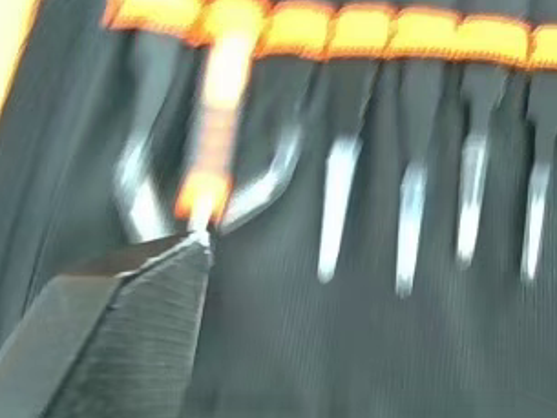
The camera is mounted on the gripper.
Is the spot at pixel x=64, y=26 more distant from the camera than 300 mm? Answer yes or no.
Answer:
No.
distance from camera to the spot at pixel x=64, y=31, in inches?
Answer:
It's 6.4 in away.
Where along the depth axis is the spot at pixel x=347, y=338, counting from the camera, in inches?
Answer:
Somewhere near 5.8 in.
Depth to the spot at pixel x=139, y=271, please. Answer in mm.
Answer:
92 mm from the camera.
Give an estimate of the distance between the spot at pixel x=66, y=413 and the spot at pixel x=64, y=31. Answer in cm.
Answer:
11.2 cm or so.
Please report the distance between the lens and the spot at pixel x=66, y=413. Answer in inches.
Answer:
It's 2.7 in away.
